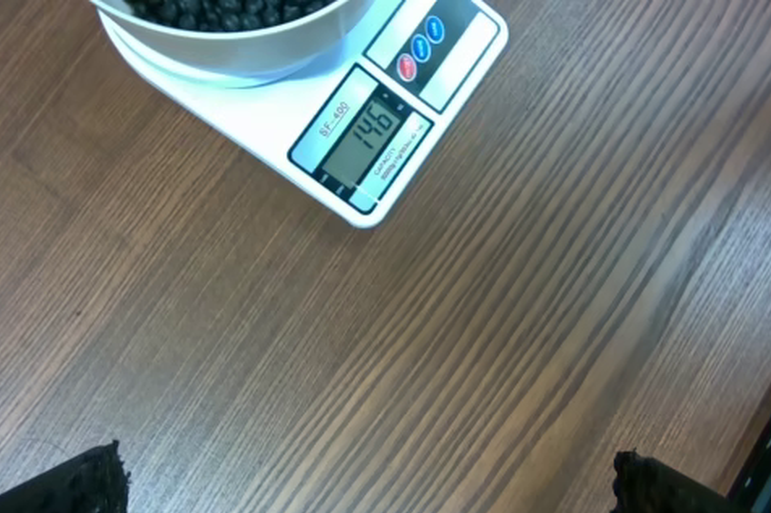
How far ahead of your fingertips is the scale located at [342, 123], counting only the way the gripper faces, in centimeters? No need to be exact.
23 cm

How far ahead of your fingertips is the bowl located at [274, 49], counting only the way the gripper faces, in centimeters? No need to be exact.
16 cm

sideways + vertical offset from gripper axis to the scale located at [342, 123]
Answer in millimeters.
22 mm left, 29 mm up

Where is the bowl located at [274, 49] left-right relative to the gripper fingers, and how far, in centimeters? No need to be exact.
4 cm left

